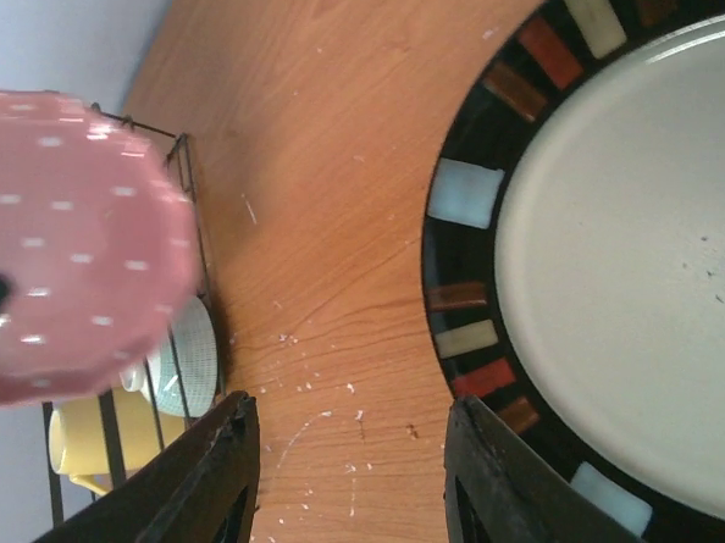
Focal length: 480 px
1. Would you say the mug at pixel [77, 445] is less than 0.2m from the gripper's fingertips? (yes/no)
No.
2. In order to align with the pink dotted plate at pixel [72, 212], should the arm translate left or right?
Left.
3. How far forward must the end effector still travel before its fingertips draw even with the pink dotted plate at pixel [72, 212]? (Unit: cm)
20.7cm.
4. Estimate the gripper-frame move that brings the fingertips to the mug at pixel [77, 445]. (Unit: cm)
Left by 23.7cm, down by 26.7cm, forward by 20.9cm.
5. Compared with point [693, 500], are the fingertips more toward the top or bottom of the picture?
Top.
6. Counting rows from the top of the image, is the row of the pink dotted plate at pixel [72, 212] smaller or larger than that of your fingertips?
Smaller.
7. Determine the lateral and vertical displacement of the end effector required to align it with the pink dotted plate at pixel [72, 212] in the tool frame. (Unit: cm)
Left by 18.0cm, down by 4.8cm.
